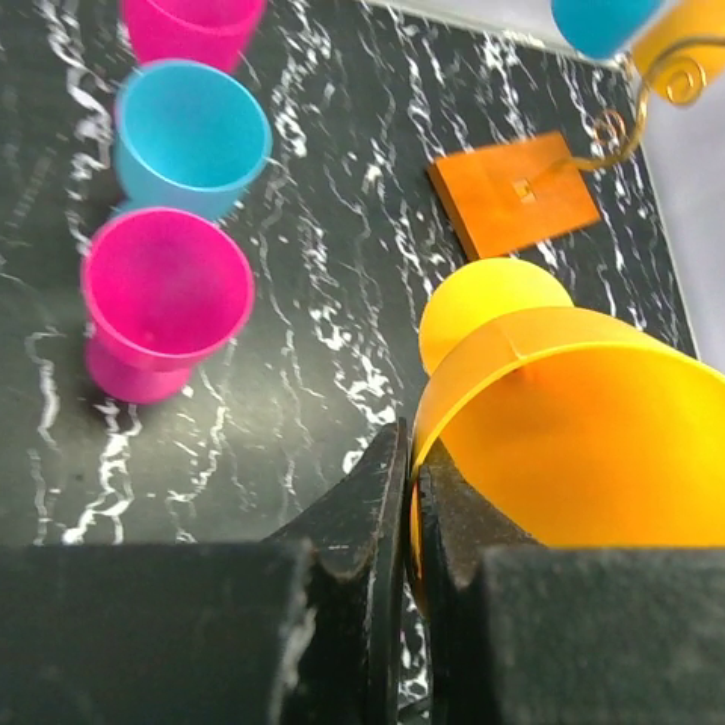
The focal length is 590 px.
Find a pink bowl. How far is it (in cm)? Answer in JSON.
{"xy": [207, 30], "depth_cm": 35.5}
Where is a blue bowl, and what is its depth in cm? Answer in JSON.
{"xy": [194, 144], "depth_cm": 38.8}
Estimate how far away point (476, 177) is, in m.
0.641
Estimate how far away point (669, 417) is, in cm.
15.6
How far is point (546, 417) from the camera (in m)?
0.188
